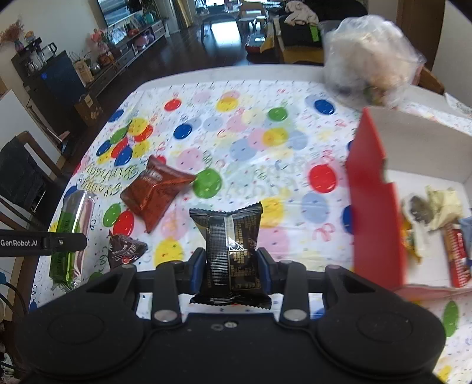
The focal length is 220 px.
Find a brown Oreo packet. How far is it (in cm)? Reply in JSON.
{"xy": [156, 189], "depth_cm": 27.3}
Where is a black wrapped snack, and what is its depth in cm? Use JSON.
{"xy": [233, 245], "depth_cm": 13.2}
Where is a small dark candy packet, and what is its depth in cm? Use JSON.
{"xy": [125, 251], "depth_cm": 25.5}
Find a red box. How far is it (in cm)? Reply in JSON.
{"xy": [375, 207], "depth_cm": 18.8}
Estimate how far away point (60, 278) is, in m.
0.162
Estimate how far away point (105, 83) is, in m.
2.059
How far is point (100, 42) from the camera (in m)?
1.973
